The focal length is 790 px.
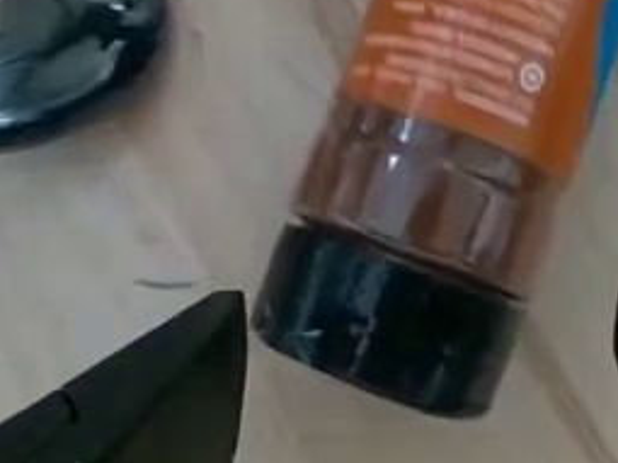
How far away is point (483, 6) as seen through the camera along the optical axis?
0.385 feet

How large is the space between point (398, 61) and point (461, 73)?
0.010 m

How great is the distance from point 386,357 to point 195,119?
76 mm

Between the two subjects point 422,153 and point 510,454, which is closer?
point 422,153

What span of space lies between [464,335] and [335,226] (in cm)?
2.6

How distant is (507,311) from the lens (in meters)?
0.122

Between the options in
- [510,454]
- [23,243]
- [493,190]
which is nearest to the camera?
[493,190]

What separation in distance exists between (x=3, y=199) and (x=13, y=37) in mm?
39

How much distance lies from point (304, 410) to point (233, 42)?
0.079 metres

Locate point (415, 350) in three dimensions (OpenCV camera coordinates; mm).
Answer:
(16, 18, 118)

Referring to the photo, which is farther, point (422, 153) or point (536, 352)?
point (536, 352)

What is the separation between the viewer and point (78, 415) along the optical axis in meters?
0.072

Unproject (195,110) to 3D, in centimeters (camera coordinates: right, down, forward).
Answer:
(-2.4, -2.6, 17.0)

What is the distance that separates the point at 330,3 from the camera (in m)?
0.167

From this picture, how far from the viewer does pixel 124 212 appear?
0.172 m

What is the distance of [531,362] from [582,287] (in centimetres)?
1.8

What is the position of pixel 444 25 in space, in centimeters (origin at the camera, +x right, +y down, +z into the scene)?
(2.1, -3.2, 11.8)

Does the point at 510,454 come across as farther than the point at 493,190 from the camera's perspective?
Yes

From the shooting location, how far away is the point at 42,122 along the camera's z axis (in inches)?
6.18

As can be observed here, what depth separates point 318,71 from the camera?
0.545 ft

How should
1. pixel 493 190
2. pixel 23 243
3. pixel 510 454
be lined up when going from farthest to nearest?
pixel 23 243 → pixel 510 454 → pixel 493 190

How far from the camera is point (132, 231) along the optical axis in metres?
0.171

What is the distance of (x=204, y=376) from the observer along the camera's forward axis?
0.289ft
